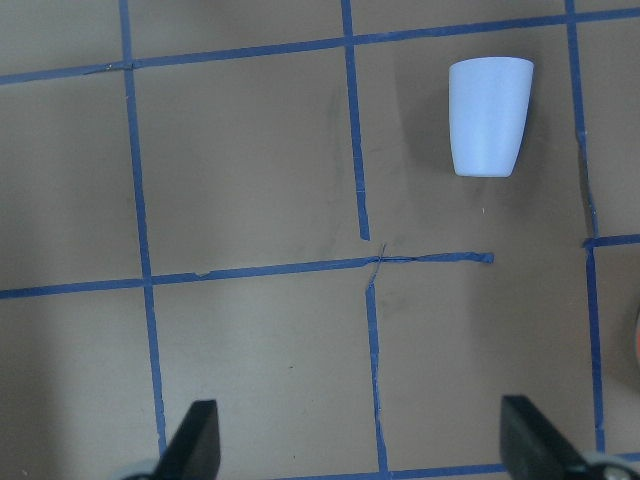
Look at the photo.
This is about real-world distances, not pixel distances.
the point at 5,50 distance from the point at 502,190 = 22.3 inches
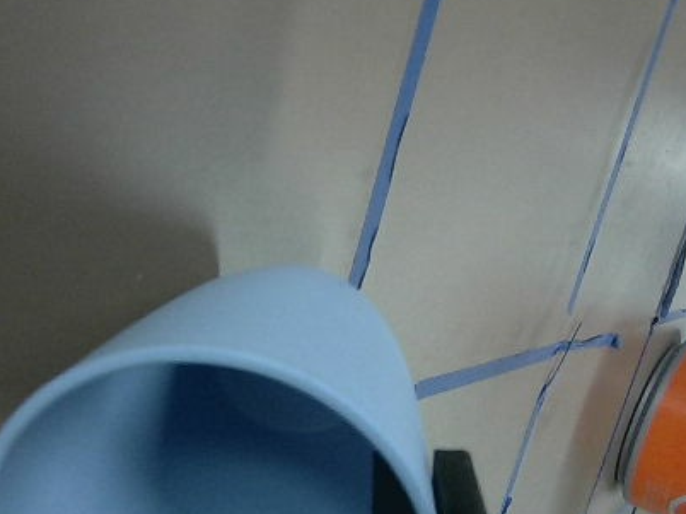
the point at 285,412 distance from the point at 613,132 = 11.3 inches
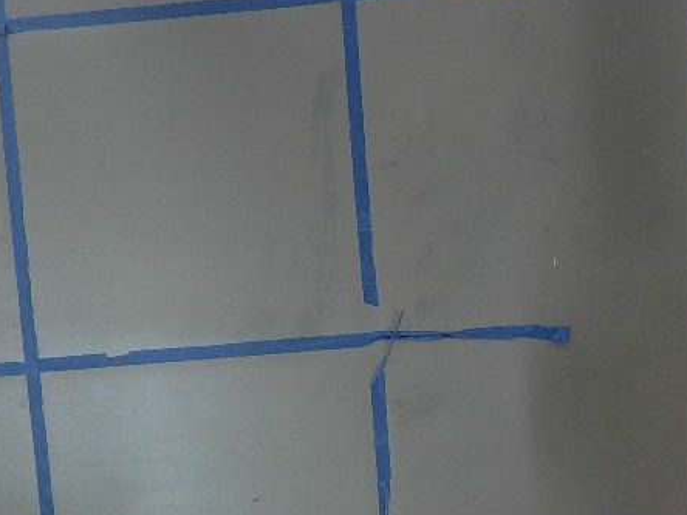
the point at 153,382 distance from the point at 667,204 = 14.9 inches
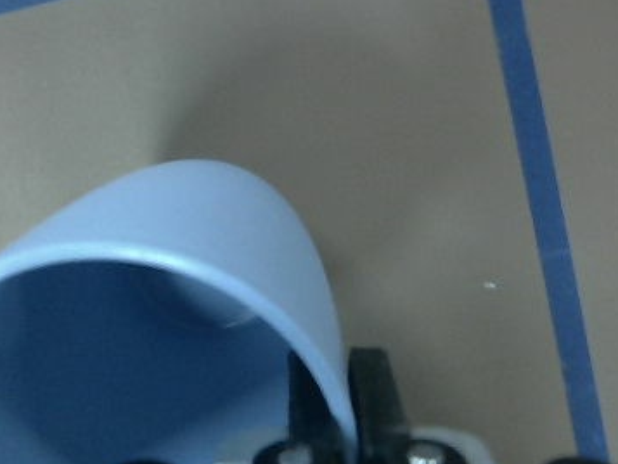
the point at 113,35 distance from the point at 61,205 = 2.2 inches
